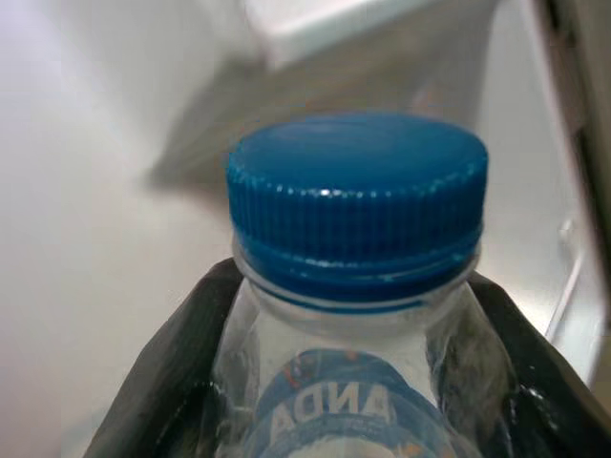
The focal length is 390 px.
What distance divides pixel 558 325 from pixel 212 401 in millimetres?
270

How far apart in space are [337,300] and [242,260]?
19mm

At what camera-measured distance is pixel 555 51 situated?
21.2 centimetres

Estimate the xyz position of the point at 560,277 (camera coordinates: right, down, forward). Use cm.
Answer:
(16.6, 3.3, 25.4)

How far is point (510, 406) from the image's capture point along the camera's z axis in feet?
0.204

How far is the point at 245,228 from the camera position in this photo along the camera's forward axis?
2.47 inches

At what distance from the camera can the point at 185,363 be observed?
6.2cm

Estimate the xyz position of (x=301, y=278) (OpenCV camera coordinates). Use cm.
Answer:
(-0.1, 0.8, 6.1)

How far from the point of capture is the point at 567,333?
25.4 centimetres

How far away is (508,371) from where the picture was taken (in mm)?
63

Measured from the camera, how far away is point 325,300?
0.204 ft

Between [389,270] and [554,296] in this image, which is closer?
[389,270]

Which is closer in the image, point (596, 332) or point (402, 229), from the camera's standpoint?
point (402, 229)

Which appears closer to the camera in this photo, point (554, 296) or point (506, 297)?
point (506, 297)

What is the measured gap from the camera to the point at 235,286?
0.234 feet

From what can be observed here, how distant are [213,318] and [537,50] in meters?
0.234
